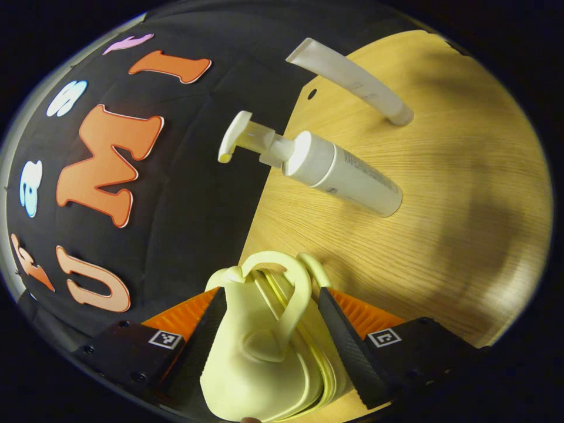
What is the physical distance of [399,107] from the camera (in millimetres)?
187

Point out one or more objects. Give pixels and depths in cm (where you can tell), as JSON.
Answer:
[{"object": "black booth wall", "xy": [177, 193], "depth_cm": 53.2}, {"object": "tube", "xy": [351, 80]}, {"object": "pump bottle", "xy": [329, 170], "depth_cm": 16.4}, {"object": "wooden counter", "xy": [442, 235]}, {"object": "pale yellow suitcase", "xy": [260, 352]}]

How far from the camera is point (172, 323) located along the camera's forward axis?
0.077 metres

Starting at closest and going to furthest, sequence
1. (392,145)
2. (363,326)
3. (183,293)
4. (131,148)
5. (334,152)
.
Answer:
(363,326)
(334,152)
(392,145)
(131,148)
(183,293)

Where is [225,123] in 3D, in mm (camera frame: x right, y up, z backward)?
(-189, 347, -564)

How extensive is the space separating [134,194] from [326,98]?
680mm

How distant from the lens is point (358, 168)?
0.173 meters

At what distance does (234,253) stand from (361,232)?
1.653ft

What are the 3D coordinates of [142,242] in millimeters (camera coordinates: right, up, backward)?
(-459, -117, -489)

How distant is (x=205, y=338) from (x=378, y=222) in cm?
24.0

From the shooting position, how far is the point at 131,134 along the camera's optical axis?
400mm

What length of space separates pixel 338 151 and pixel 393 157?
0.128 m

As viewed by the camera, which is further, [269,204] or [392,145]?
[269,204]

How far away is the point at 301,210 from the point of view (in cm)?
41.7

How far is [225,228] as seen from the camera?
638mm

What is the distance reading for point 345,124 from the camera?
1.156 ft

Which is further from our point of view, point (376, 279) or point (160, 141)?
point (160, 141)

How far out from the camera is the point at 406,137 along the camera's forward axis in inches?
8.25
